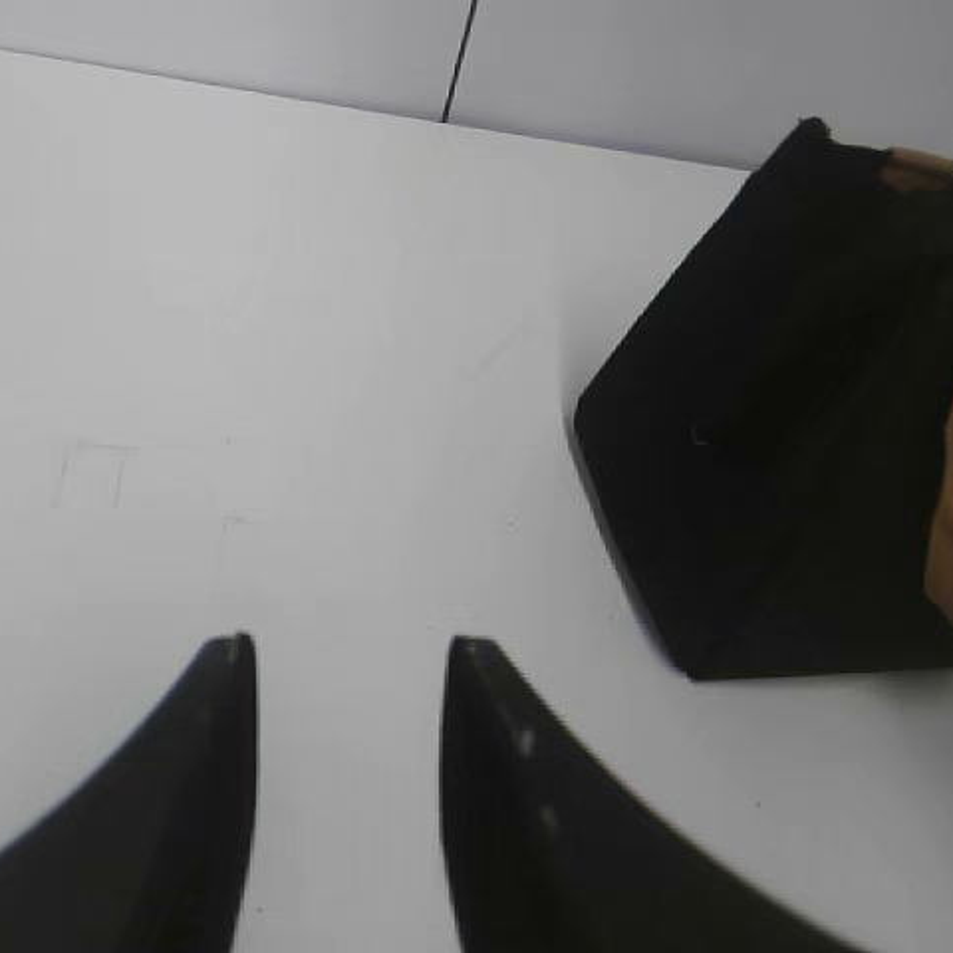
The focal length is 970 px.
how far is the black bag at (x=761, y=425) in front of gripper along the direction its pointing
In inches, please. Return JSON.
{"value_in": 9.7}
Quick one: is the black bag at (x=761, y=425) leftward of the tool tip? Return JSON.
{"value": false}
